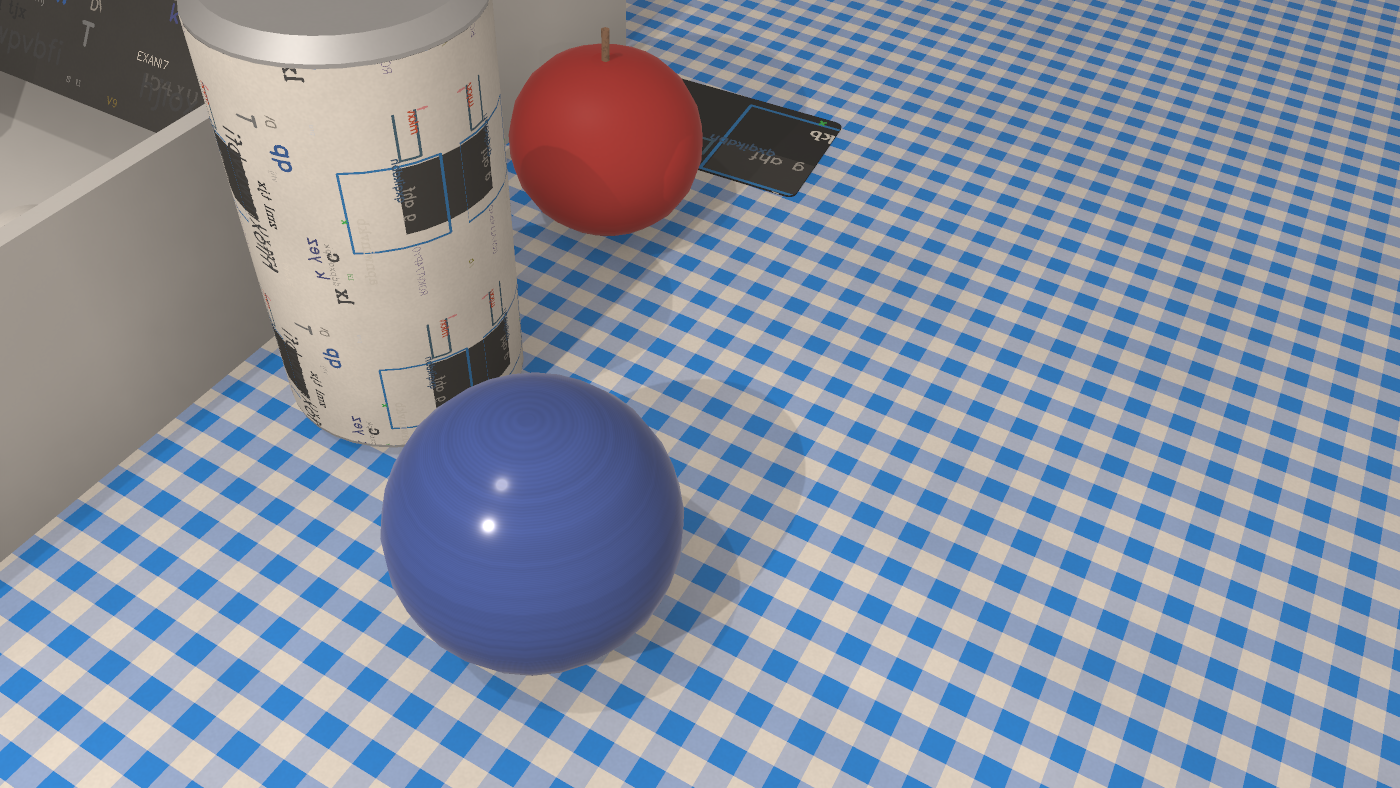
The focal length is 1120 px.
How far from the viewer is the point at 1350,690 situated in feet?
0.885

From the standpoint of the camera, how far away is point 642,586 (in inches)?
9.16

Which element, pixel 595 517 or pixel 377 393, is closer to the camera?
pixel 595 517

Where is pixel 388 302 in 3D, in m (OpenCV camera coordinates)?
(-0.074, -0.022, 0.267)

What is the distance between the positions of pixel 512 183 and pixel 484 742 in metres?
0.213

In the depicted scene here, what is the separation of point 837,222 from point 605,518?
19.9 centimetres

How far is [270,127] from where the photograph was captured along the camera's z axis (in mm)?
234

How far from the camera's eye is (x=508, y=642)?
22.6 cm

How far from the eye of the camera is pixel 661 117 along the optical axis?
34.2 centimetres

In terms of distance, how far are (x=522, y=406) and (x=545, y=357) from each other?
0.351 feet

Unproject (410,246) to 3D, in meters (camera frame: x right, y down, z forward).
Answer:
(-0.067, -0.034, 0.259)

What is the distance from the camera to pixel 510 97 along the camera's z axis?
0.405 metres

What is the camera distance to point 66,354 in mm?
271

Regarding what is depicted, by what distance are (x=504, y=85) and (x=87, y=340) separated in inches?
6.93

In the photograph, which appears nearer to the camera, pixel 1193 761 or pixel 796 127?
pixel 1193 761

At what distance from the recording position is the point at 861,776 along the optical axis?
248 millimetres

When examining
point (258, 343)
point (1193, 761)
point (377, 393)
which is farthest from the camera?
point (258, 343)

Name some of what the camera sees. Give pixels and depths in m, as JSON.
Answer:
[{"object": "ball", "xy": [532, 524], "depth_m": 0.219}]
